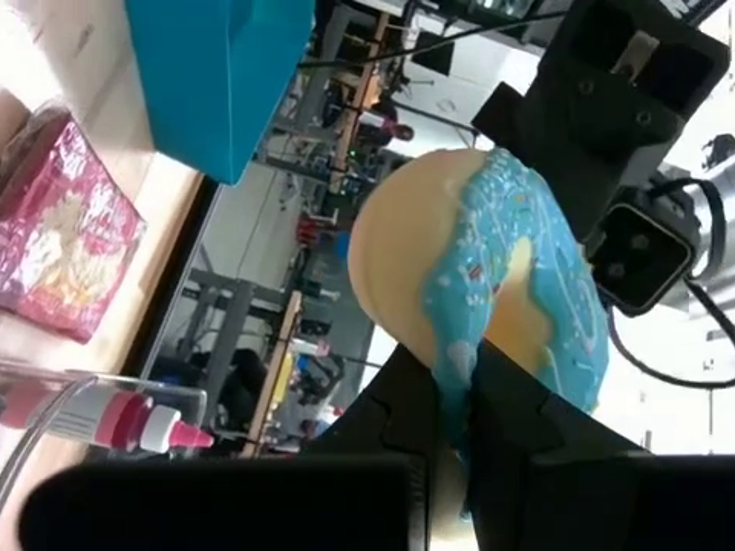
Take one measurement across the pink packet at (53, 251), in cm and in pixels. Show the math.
Actual size: about 9.6 cm
Edges: (16, 314), (104, 167)
Size in the image = sqrt((104 - 16)^2 + (314 - 167)^2) = 171 px
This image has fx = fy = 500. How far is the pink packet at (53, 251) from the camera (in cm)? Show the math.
Depth = focal length * actual size / size in the image = 500 * 9.6 / 171 = 28.1 cm
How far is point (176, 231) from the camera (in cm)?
52.8
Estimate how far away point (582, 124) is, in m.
0.19
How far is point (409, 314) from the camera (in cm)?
9.0
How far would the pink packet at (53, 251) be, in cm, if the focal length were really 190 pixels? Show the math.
Depth = focal length * actual size / size in the image = 190 * 9.6 / 171 = 10.7 cm
